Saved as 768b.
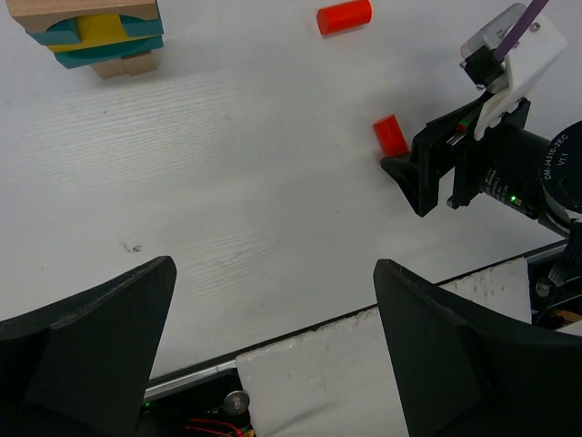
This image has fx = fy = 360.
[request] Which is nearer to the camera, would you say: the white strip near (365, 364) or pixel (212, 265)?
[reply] pixel (212, 265)
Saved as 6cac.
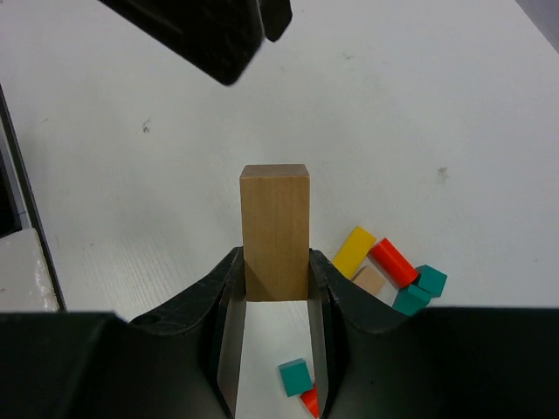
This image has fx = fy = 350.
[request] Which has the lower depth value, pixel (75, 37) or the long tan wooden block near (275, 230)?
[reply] the long tan wooden block near (275, 230)
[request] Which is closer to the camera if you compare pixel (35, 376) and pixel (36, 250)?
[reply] pixel (35, 376)
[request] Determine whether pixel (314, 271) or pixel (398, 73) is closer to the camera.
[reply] pixel (314, 271)
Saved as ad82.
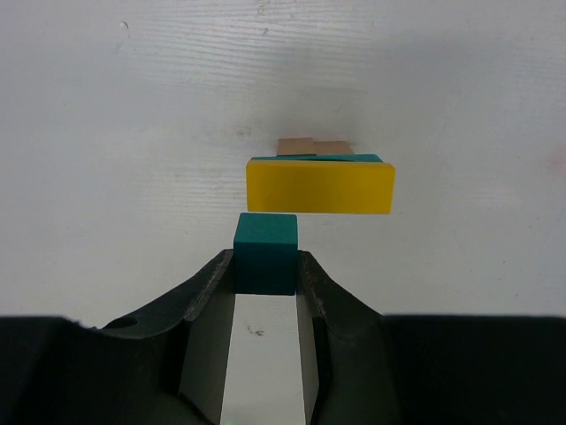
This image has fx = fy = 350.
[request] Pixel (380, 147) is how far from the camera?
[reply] roughly 25.2 cm
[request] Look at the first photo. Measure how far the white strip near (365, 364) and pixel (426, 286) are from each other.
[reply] roughly 36.8 cm
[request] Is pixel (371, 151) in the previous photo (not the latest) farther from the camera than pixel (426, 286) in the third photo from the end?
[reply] yes
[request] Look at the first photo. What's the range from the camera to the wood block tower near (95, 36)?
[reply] roughly 23.7 cm
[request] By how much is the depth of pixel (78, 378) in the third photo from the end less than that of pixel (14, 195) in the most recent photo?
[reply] 19.3 cm
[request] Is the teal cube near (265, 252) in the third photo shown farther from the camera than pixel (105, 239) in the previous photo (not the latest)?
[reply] no
